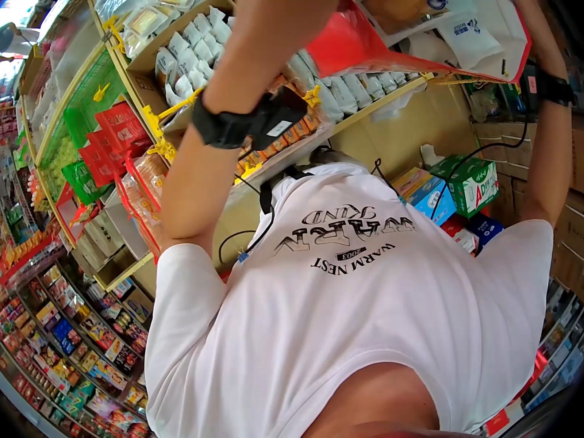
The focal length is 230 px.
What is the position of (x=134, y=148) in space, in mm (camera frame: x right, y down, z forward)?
(-537, -234, 602)

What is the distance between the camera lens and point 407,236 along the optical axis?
0.785 ft

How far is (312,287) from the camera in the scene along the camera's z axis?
0.204 metres

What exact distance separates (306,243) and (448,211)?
1.168 m

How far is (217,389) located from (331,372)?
0.314 ft

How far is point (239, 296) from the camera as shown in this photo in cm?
21.7

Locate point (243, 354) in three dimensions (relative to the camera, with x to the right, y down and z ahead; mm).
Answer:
(-39, 115, 162)

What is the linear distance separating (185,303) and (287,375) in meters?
0.121

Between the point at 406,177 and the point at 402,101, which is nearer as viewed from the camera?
the point at 402,101

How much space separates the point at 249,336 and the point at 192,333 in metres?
0.061

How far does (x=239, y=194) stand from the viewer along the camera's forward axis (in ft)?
1.880

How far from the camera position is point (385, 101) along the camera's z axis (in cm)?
54.7

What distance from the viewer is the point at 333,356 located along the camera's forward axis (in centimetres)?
15.1

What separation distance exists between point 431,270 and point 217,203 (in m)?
0.236

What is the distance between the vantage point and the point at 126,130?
0.560 m

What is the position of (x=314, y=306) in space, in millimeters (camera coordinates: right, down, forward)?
(20, 78, 188)

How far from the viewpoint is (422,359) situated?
12.8 cm

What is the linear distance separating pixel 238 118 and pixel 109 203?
2.772ft

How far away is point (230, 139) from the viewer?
17.0 centimetres
